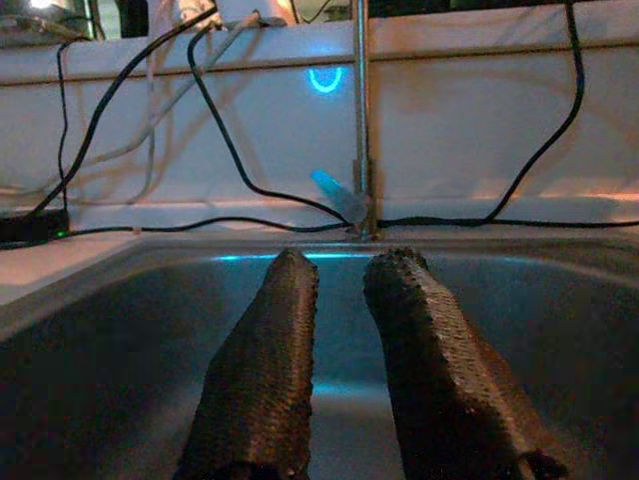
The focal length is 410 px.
Measured from the camera, the surface at (200,70) is 401 millimeters away.
In terms of distance to the camera, between the surface at (287,362) and the surface at (599,220) the larger belongs to the surface at (599,220).
The surface at (133,60) sits deeper in the scene than the surface at (469,362), by 359 millimeters.
The distance of the surface at (599,220) from the surface at (200,70) is about 462 millimeters.
In this photo, of the surface at (442,405) and the surface at (46,382), the more distant one is the surface at (46,382).
The surface at (46,382) and the surface at (469,362) sit about 335 millimeters from each other.
